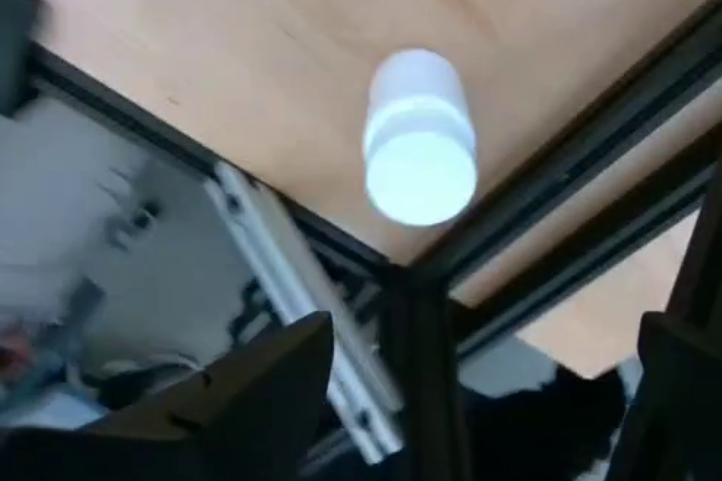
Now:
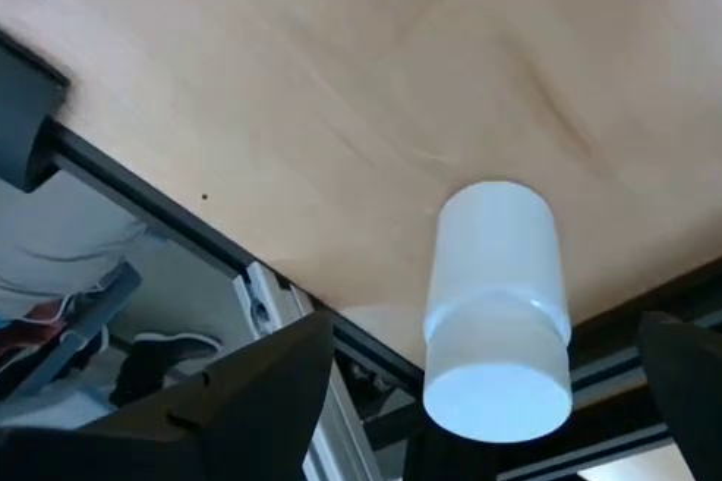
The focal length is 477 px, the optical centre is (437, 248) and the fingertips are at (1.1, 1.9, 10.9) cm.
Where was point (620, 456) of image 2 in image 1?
[547, 305]
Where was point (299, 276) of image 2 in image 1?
[264, 173]
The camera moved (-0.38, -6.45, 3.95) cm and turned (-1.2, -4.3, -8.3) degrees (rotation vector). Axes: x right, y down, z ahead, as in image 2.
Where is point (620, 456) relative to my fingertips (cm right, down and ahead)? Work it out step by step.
Match in image 1: (547, 305)
Lens distortion: small
With the camera's turn undone = (547, 305) rotated by (1.2, 4.3, 8.3) degrees = (576, 314)
Disparity in y = 314 - 456 = -142 px
Pixels from centre = 314 - 248 = 66 px
Depth = (focal length * move down - pixels from centre * move ahead) / disparity = (477 * (-6.45) - 66 * 3.95) / (-142) = (-3076.65 - 260.7) / (-142) = -3337.35 / (-142) = 23.5 cm
Right of the camera = (x - centre x) * depth / focal length = (620 - 437) * 23.5 / 477 = 9.0 cm
Down from the camera = (y - centre y) * depth / focal length = (456 - 248) * 23.5 / 477 = 10.2 cm
Offset = (right, down, depth) - fingertips = (9.0, 10.2, 23.5) - (1.1, 1.9, 10.9) = (7.9, 8.3, 12.6) cm
Between the fingers? no
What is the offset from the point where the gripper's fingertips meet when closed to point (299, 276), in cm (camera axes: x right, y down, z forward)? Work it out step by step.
Match in image 1: (264, 173)
Lens distortion: small
With the camera's turn undone = (264, 173) rotated by (1.2, 4.3, 8.3) degrees = (316, 143)
Disparity in y = 143 - 276 = -133 px
Pixels from centre = 143 - 248 = -105 px
Depth = (focal length * move down - pixels from centre * move ahead) / disparity = (477 * (-6.45) - (-105) * 3.95) / (-133) = (-3076.65 - (-414.75)) / (-133) = -2661.9 / (-133) = 20.0 cm
Right of the camera = (x - centre x) * depth / focal length = (299 - 437) * 20.0 / 477 = -5.8 cm
Down from the camera = (y - centre y) * depth / focal length = (276 - 248) * 20.0 / 477 = 1.2 cm
Offset = (right, down, depth) - fingertips = (-5.8, 1.2, 20.0) - (1.1, 1.9, 10.9) = (-6.9, -0.7, 9.1) cm
Between the fingers? no
